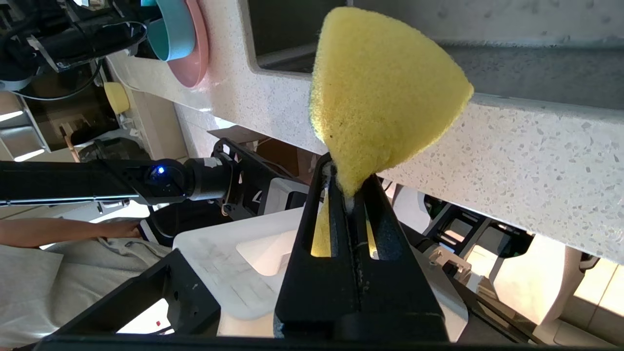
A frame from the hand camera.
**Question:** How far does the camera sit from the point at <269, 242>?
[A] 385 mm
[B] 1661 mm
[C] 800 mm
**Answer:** [A]

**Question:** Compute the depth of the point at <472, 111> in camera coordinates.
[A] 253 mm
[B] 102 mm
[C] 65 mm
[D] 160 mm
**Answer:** [A]

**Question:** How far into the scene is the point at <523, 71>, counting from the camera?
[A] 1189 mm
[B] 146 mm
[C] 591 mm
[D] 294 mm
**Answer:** [D]

